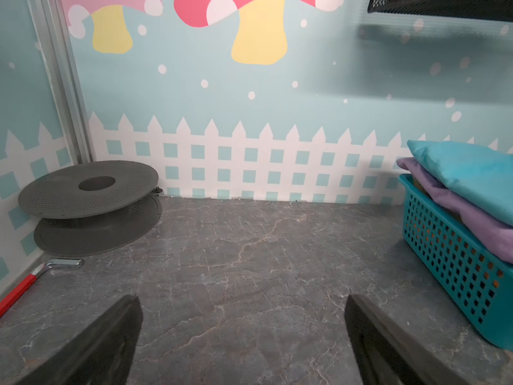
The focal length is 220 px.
**how far is the basket at <448, 263> off the gripper centerline, left or right?**
28.5 cm right

**Going 30 cm along the direction the fingers point: short of the basket at <448, 263> still? Reply YES or NO.**
NO

